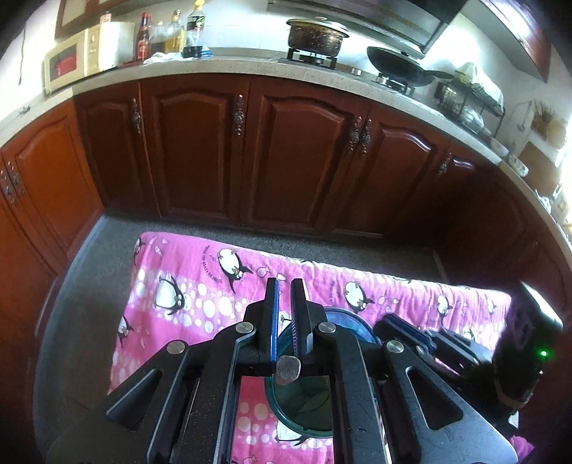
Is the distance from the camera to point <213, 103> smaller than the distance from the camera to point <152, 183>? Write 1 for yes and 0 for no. 1
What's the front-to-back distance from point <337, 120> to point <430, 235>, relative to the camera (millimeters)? ~401 mm
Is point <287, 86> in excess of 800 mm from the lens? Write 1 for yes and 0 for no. 0
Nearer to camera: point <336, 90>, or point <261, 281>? point <261, 281>
